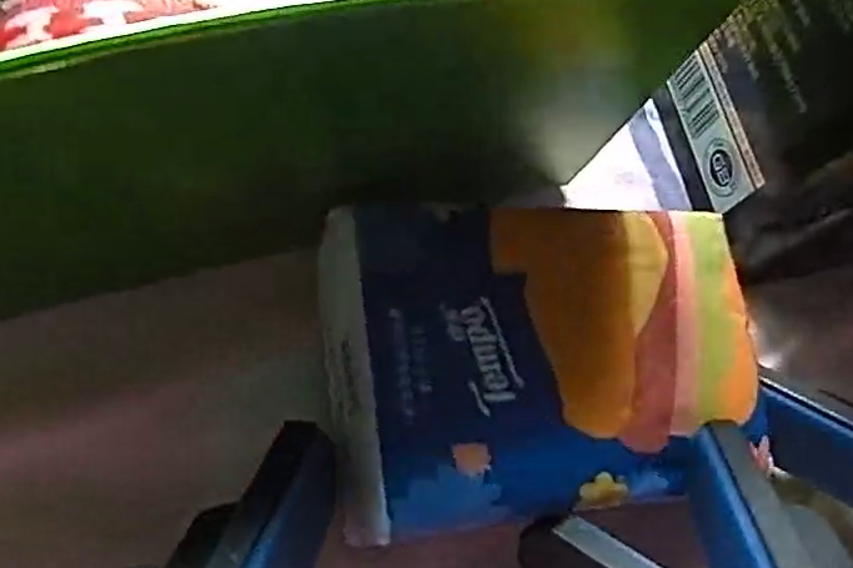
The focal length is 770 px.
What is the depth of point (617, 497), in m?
0.115
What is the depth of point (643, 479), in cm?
11.6
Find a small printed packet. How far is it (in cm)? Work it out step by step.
Location: (520, 362)
Opposite edges: (522, 209), (560, 512)
Apparent size = sqrt((560 - 522)^2 + (512 - 209)^2) = 305 px
Physical size: about 4.8 cm
Distance = focal length * physical size / apparent size = 770 * 4.8 / 305 = 12.1 cm
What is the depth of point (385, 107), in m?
0.095
